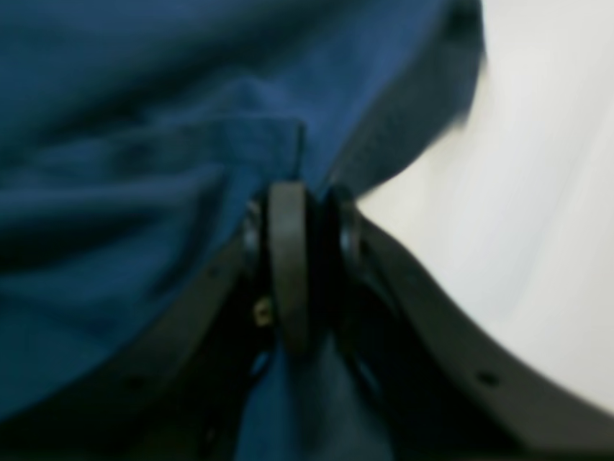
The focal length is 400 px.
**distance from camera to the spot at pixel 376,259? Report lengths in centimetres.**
Roughly 8.7 centimetres.

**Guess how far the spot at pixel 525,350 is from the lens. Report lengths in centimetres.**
Close to 19.6 centimetres.

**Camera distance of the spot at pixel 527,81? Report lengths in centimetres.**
Its depth is about 18.0 centimetres.

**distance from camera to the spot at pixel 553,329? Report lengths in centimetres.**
Roughly 19.9 centimetres.

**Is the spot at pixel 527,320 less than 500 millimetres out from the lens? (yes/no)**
yes

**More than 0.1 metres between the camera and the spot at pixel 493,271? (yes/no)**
yes

